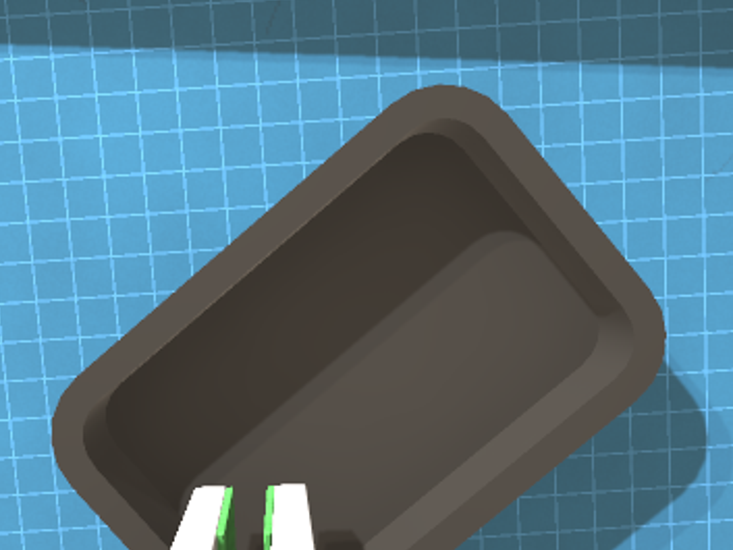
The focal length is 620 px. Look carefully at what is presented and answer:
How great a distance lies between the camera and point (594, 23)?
13.9 cm

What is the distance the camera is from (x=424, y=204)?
0.13 metres

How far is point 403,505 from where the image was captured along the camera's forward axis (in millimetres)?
135

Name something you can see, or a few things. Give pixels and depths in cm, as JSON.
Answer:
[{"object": "tray", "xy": [370, 362], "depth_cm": 13.3}]

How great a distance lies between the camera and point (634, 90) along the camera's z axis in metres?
0.14

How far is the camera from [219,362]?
5.09 inches

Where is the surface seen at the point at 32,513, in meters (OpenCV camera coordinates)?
(-0.075, 0.053, 0.129)

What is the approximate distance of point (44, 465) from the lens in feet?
0.42

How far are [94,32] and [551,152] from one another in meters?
0.10

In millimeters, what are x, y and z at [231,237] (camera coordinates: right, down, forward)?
(-29, -8, 132)

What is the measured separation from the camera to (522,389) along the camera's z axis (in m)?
0.14

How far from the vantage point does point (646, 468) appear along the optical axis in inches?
5.66
